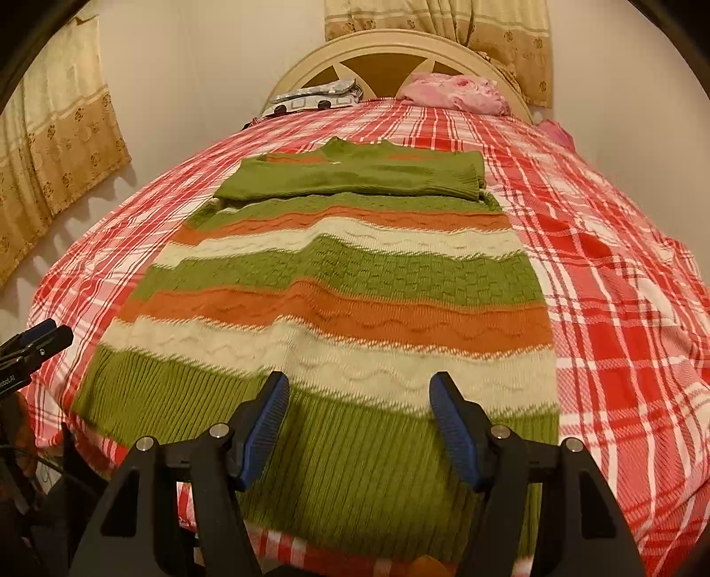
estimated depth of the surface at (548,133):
103cm
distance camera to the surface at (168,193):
51cm
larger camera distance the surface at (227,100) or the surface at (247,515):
the surface at (227,100)
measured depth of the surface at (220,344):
17cm
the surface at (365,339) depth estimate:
16cm
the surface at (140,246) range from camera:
32cm
